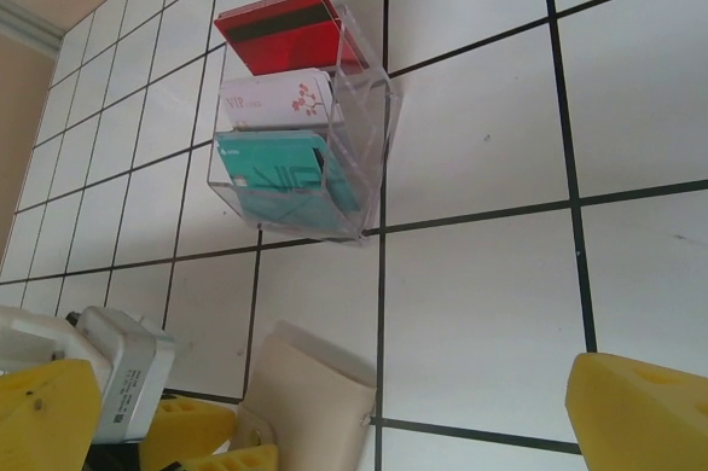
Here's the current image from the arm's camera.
quick one: does the teal credit card have to move left or right to line up with the gripper?
Answer: right
Relative to the teal credit card located at (274,167), where is the holder located at (336,209) along the camera's left/right, up/down and forward/back axes? I need it in inches. Use signs: + is left and up and forward.
Answer: (-1.4, -1.0, -1.0)
